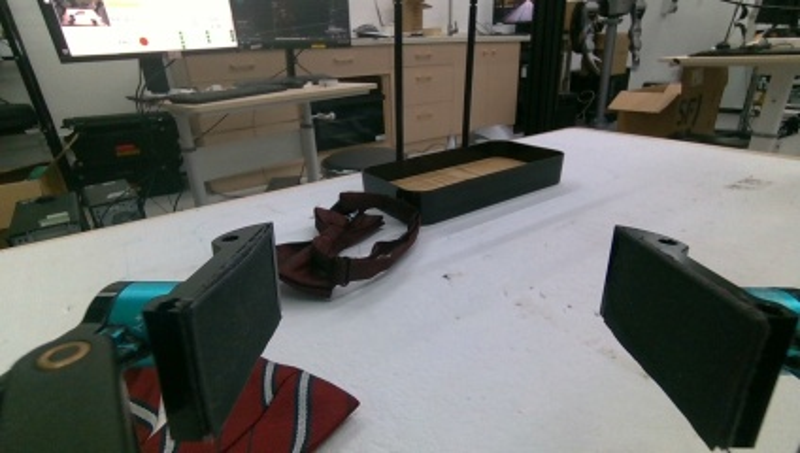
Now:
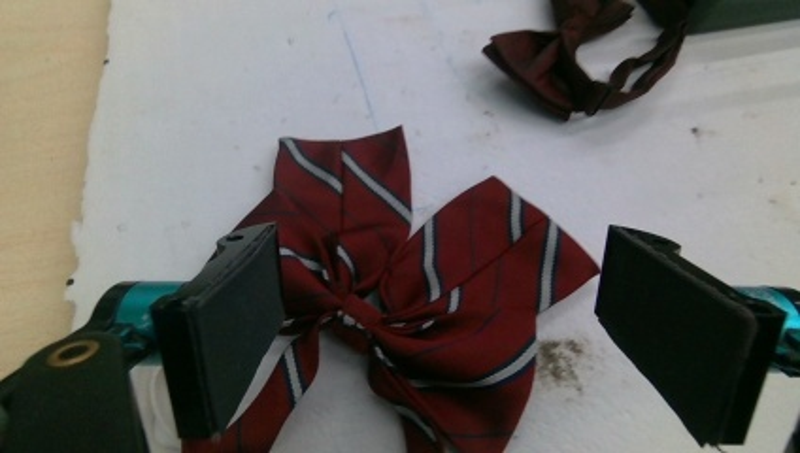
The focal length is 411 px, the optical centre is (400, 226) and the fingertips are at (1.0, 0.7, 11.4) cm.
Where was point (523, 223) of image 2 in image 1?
[274, 384]
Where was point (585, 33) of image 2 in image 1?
[341, 236]
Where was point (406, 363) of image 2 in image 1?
out of view
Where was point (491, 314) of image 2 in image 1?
out of view
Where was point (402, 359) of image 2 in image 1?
out of view
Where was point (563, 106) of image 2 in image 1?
[320, 285]
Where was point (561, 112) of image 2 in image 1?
[322, 291]
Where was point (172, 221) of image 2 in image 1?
out of view
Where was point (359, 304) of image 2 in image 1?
out of view
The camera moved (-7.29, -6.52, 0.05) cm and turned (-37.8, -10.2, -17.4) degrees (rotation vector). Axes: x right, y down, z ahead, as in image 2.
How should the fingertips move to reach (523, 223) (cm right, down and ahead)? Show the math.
Match in image 1: (274, 384)
Lens distortion: small
Without the rotation = (274, 384) rotated by (37.8, 10.2, 17.4) degrees = (354, 72)
Parallax in x = 354 − 523 = -169 px
Pixels from centre = 354 − 400 = -46 px
Depth = (focal length × move right − pixels from centre × move ahead) ÷ parallax = (411 × (-7.29) − (-46) × 0.05) ÷ (-169) = (-2996.19 − (-2.3)) ÷ (-169) = -2993.89 ÷ (-169) = 17.7 cm
Right of the camera = (x − centre x) × depth ÷ focal length = (523 − 400) × 17.7 ÷ 411 = 5.3 cm
Down from the camera = (y − centre y) × depth ÷ focal length = (223 − 226) × 17.7 ÷ 411 = -0.1 cm
Offset = (right, down, depth) − fingertips = (5.3, -0.1, 17.7) − (1.0, 0.7, 11.4) = (4.3, -0.8, 6.3) cm
Between the fingers? no
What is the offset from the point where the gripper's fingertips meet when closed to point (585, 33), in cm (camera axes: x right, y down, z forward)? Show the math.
Match in image 1: (341, 236)
Lens distortion: small
Without the rotation = (341, 236) rotated by (37.8, 10.2, 17.4) degrees = (460, -83)
Parallax in x = 460 − 585 = -125 px
Pixels from centre = 460 − 400 = 60 px
Depth = (focal length × move right − pixels from centre × move ahead) ÷ parallax = (411 × (-7.29) − 60 × 0.05) ÷ (-125) = (-2996.19 − 3) ÷ (-125) = -2999.19 ÷ (-125) = 24.0 cm
Right of the camera ≈ 10.9 cm
Down from the camera ≈ -11.4 cm
Offset = (right, down, depth) − fingertips = (10.9, -11.4, 24.0) − (1.0, 0.7, 11.4) = (9.9, -12.1, 12.6) cm
Between the fingers? no
